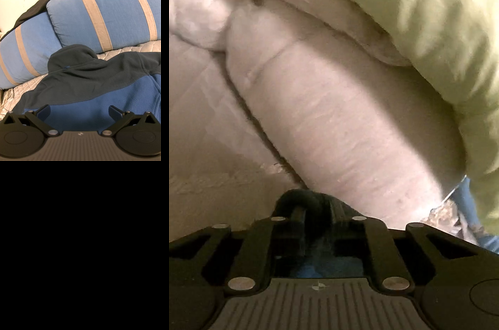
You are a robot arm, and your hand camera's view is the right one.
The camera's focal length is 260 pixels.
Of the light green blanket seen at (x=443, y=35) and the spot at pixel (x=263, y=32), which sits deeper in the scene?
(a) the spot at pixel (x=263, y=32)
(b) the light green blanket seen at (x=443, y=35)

(a)

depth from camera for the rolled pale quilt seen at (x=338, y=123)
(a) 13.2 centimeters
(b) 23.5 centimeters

(b)

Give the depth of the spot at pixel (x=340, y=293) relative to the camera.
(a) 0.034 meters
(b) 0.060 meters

(b)

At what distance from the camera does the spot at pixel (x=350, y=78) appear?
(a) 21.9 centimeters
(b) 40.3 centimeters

(a)

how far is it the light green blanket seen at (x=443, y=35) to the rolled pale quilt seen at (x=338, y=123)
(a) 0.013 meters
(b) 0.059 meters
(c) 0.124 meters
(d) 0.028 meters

(c)

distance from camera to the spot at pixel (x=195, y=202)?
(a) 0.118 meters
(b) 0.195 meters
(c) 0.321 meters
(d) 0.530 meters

(b)

